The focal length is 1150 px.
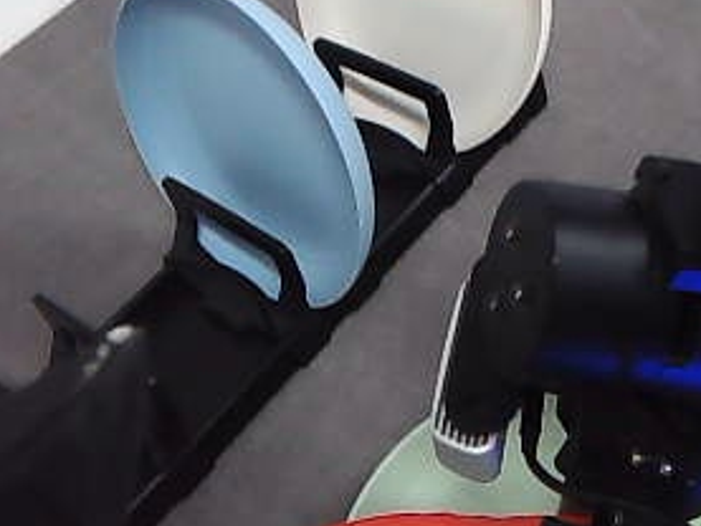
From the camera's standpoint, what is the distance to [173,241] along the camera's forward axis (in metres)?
0.714

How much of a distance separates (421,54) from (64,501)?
62.6 cm

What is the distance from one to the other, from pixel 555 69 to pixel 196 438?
1.092 feet

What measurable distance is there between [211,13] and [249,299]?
0.169 meters

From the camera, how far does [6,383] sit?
0.656 metres

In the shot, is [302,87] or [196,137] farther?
[196,137]

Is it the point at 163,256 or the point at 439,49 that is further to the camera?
the point at 163,256

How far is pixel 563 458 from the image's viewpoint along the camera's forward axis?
41.8 centimetres

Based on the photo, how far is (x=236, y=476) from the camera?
641mm

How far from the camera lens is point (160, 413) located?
2.146 feet

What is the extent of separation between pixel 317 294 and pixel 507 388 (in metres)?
0.261

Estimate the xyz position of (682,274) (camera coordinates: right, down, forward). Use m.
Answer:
(0.098, 0.004, 0.337)

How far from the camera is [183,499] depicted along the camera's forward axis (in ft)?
2.107

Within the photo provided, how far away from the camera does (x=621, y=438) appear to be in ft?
1.276

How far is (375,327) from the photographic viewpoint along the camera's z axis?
672mm

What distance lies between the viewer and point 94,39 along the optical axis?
918mm

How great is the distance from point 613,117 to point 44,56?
0.462 m

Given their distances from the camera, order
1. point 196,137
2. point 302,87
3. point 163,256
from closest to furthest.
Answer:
point 302,87 < point 196,137 < point 163,256

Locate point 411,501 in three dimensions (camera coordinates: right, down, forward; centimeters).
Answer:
(3.1, 11.7, 58.5)

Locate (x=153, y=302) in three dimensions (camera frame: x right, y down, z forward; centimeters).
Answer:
(-11.8, 2.2, 71.3)

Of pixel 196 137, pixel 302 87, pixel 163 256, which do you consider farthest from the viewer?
pixel 163 256

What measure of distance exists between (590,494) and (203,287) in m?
0.344

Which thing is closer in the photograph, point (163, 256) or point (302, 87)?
point (302, 87)
